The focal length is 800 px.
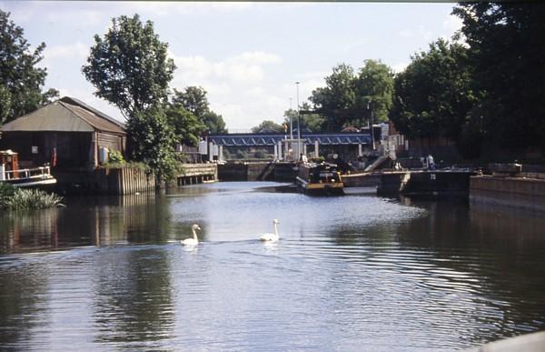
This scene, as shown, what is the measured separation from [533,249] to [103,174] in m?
44.7

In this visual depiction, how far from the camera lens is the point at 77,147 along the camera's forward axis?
2557 inches

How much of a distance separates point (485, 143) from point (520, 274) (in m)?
48.5

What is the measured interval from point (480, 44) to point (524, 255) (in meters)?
24.6

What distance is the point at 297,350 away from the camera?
13328 millimetres

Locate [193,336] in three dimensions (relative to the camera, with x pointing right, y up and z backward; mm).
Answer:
(-1407, -2879, -14375)

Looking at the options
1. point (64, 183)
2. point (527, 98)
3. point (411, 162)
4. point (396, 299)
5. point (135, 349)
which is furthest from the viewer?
point (411, 162)

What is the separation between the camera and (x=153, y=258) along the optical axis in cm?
2459

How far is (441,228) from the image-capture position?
33.6 m

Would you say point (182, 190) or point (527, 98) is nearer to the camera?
point (527, 98)

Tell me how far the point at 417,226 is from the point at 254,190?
134 feet

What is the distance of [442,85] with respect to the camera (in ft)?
253

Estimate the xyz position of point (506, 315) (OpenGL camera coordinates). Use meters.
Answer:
(4.58, -2.72, -15.71)

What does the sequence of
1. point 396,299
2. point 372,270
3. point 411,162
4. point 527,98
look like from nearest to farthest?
point 396,299, point 372,270, point 527,98, point 411,162

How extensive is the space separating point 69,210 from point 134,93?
33.5 m

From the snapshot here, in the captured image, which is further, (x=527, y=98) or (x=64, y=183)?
(x=64, y=183)

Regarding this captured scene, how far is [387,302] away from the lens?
677 inches

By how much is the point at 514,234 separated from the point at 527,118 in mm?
16757

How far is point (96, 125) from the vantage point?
6681 cm

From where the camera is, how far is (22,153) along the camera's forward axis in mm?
63625

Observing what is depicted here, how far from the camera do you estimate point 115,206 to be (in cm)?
5109

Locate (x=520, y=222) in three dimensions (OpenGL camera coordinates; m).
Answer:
(10.65, -1.99, -34.53)

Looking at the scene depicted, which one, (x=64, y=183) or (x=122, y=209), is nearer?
(x=122, y=209)
